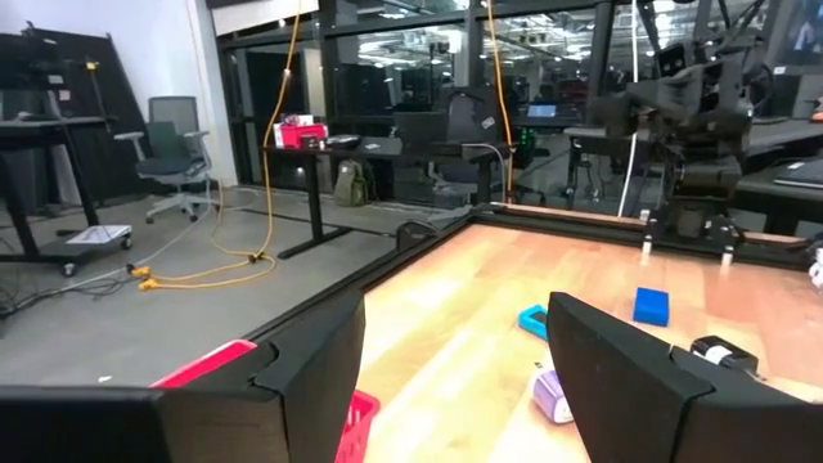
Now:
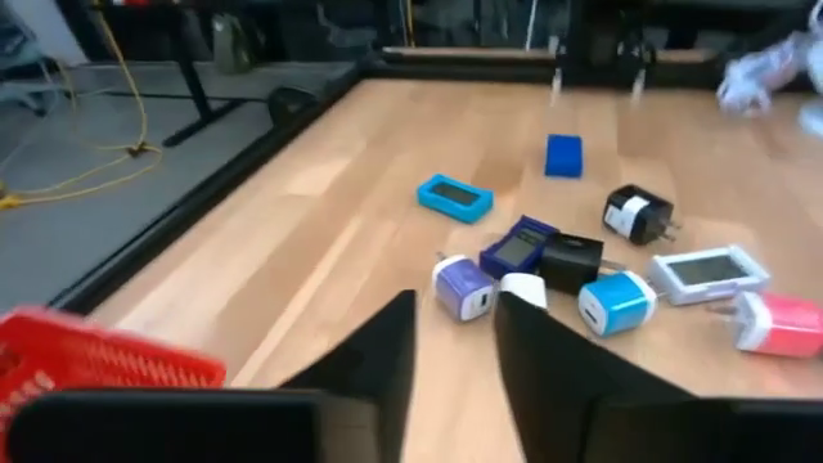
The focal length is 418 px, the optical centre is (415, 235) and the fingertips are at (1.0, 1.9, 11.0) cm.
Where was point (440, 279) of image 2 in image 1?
[538, 382]
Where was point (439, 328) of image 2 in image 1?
[534, 422]
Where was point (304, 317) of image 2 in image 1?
[420, 396]
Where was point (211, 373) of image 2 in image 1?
[369, 406]
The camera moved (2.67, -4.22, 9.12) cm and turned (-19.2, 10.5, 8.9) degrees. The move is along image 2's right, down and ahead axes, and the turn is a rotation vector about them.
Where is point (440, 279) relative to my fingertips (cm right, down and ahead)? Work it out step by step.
In image 1: (538, 382)
Lens distortion: small
Without the rotation = (538, 382) rotated by (19.2, -10.5, -8.9) degrees = (463, 221)
Disparity in y = 221 − 279 = -58 px
Pixels from centre = 221 − 235 = -14 px
Depth = (focal length × move down − pixels from centre × move ahead) / disparity = (418 × (-4.22) − (-14) × 9.12) / (-58) = (-1763.96 − (-127.68)) / (-58) = -1636.28 / (-58) = 28.2 cm
Right of the camera = (x − centre x) × depth / focal length = (440 − 415) × 28.2 / 418 = 1.7 cm
Down from the camera = (y − centre y) × depth / focal length = (279 − 235) × 28.2 / 418 = 3.0 cm
Offset = (right, down, depth) − fingertips = (1.7, 3.0, 28.2) − (1.0, 1.9, 11.0) = (0.7, 1.1, 17.2) cm
Is that point where the fingertips would close? no
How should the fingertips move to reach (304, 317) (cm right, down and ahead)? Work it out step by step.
In image 1: (420, 396)
Lens distortion: small
Without the rotation = (420, 396) rotated by (19.2, -10.5, -8.9) degrees = (358, 253)
Disparity in y = 253 − 317 = -64 px
Pixels from centre = 253 − 235 = 18 px
Depth = (focal length × move down − pixels from centre × move ahead) / disparity = (418 × (-4.22) − 18 × 9.12) / (-64) = (-1763.96 − 164.16) / (-64) = -1928.12 / (-64) = 30.1 cm
Right of the camera = (x − centre x) × depth / focal length = (304 − 415) × 30.1 / 418 = -8.0 cm
Down from the camera = (y − centre y) × depth / focal length = (317 − 235) × 30.1 / 418 = 5.9 cm
Offset = (right, down, depth) − fingertips = (-8.0, 5.9, 30.1) − (1.0, 1.9, 11.0) = (-9.0, 4.0, 19.1) cm
Is that point where the fingertips would close? no
